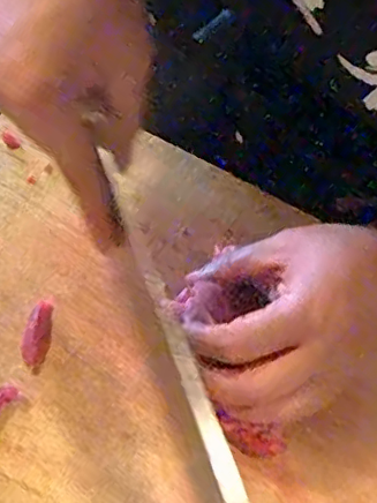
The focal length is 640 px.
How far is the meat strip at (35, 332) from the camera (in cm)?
37.8
